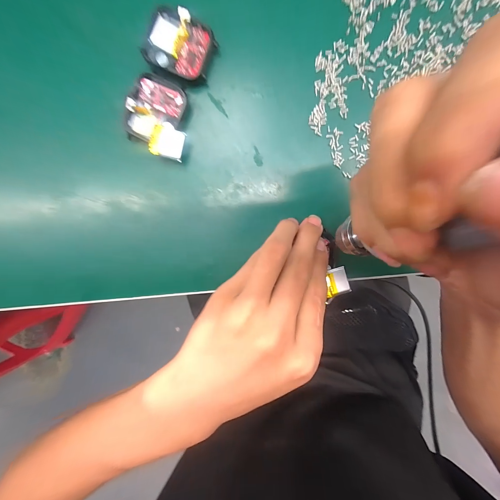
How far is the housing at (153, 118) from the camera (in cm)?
16.9
